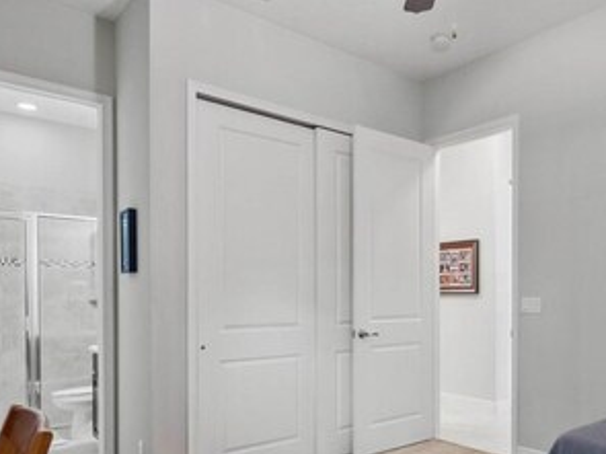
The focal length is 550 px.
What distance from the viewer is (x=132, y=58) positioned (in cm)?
364

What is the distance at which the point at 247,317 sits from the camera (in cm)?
350

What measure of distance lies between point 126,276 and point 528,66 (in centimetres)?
289

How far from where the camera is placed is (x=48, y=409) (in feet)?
17.2

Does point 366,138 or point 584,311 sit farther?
point 366,138

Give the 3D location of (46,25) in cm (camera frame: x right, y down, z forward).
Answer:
(-141, -111, 372)

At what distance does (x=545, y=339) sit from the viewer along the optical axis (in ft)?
10.8

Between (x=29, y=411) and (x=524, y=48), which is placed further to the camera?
(x=524, y=48)

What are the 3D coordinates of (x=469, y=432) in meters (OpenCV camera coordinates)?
(1.39, 1.72, 4.28)

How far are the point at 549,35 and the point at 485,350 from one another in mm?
3268

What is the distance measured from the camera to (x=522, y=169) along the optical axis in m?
3.61

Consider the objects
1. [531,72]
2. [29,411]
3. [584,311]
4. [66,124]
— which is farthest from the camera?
[66,124]

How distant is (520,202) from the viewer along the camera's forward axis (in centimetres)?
359

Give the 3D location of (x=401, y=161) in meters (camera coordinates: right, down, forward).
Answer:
(0.77, -0.48, 4.19)

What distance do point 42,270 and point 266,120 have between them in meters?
2.86

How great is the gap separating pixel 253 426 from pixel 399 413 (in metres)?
1.13

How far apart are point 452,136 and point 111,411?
3040 mm

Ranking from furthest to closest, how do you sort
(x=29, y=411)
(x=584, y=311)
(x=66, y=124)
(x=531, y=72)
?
(x=66, y=124) > (x=531, y=72) > (x=584, y=311) > (x=29, y=411)

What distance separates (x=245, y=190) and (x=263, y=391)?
1.26 metres

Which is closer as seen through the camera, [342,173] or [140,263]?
[140,263]

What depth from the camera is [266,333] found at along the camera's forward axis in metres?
3.54

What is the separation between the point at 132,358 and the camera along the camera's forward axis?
3431 millimetres

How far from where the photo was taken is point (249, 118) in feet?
12.1
